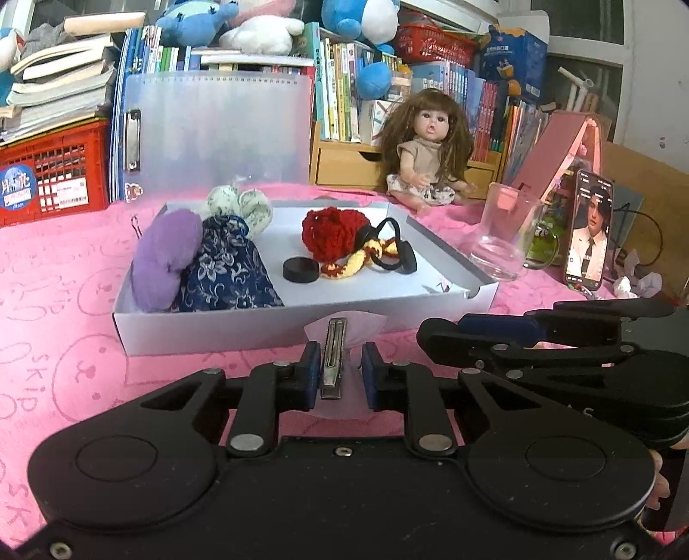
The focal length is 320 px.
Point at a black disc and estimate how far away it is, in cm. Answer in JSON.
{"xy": [300, 270], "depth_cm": 28.3}
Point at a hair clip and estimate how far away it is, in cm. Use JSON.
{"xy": [334, 364], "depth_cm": 14.4}
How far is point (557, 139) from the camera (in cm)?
37.7
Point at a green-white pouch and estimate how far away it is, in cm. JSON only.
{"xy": [245, 205], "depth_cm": 31.7}
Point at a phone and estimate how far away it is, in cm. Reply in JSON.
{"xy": [589, 231], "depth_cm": 35.2}
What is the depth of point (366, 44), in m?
0.559
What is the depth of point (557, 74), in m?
0.658
